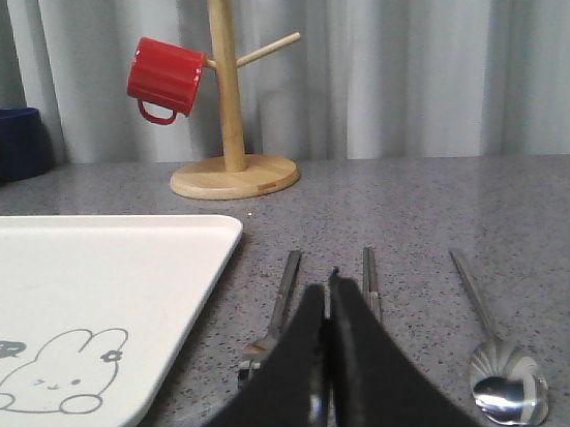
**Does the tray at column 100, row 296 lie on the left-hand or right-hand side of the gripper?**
Left.

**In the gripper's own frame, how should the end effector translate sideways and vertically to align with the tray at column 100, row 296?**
6.2in to the left, 5.1in down.

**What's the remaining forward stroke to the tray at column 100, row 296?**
Approximately 8.1in.

